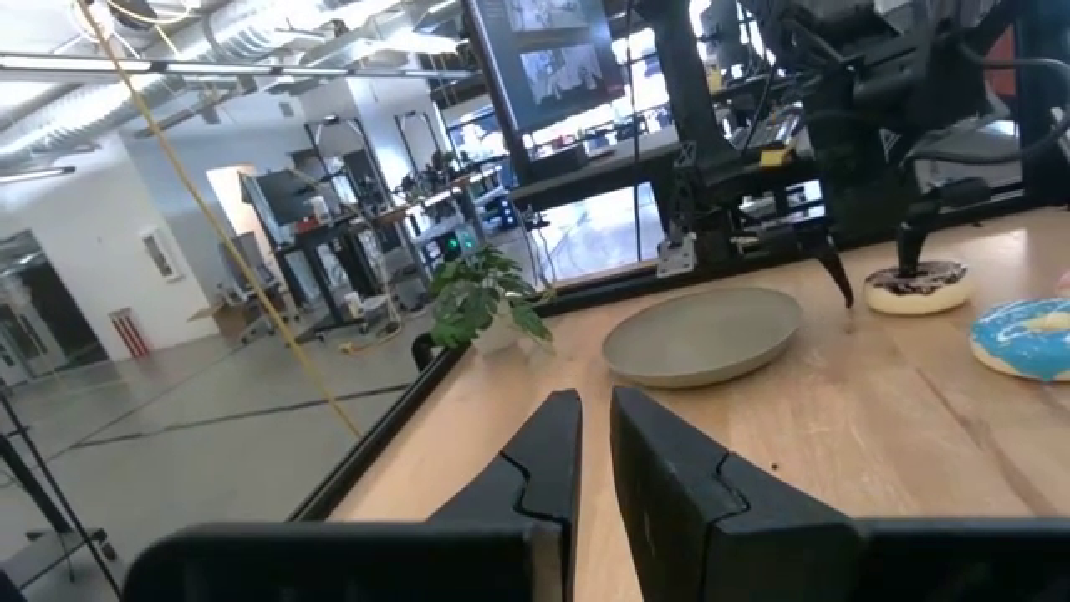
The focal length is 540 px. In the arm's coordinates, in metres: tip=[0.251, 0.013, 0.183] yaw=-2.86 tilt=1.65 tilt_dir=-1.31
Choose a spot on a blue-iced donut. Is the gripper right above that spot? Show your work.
Blue-iced donut: at (1020, 340)
Going straight down, the gripper lands: below the picture
Error right in the picture ~ 0.277 m
Error up in the picture ~ 0.239 m
Picture right, in the arm's axes = (cos(yaw), sin(yaw)) = (cos(-2.86), sin(-2.86)) = (-0.961, -0.278)
Picture up, in the arm's axes = (-sin(yaw), cos(yaw)) = (0.278, -0.961)
Move = error right * picture right + error up * picture up = 0.277 * (-0.961, -0.278) + 0.239 * (0.278, -0.961) = (-0.200, -0.307) m
New position = tip + move = (0.251, 0.013) + (-0.200, -0.307) = (0.051, -0.294) m
Distance to move = sqrt((-0.200)**2 + (-0.307)**2) = 0.366 m
Lined up (within 0.02 m)? 0.366 >= 0.02, so no
